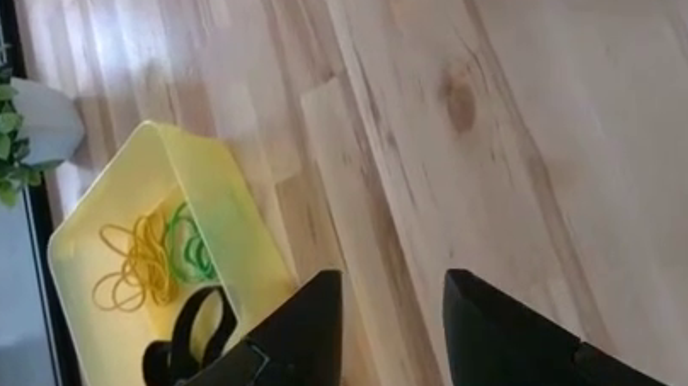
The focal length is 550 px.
How far does the spot at (636, 327) lie from the point of view of this shot?
26.2 cm.
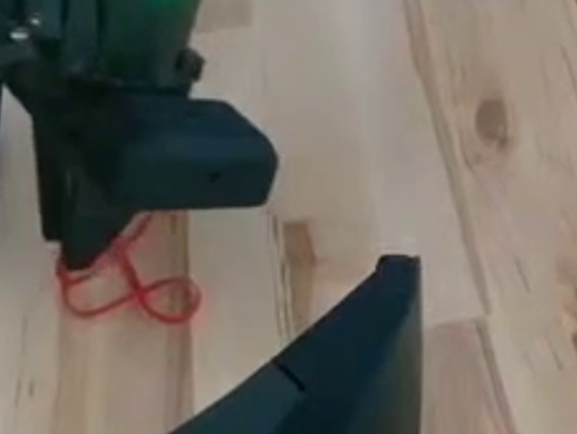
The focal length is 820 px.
How far does the spot at (76, 127) lie from the point of view of this shot?
30.5 cm.
